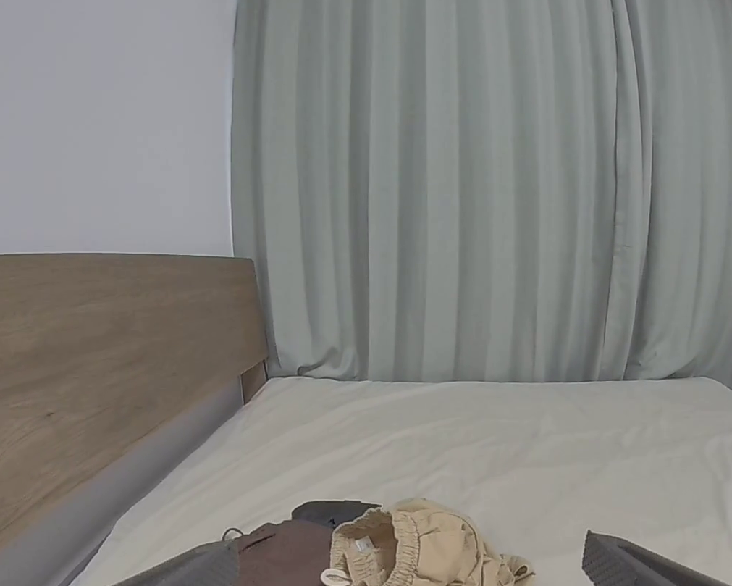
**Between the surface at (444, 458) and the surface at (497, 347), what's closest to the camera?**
surface at (444, 458)

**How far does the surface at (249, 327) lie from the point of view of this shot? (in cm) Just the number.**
133

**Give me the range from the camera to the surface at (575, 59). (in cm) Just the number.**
126

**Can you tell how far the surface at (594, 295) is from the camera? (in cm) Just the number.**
136

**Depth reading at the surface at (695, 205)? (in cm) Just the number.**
122

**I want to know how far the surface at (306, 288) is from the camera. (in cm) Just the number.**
143

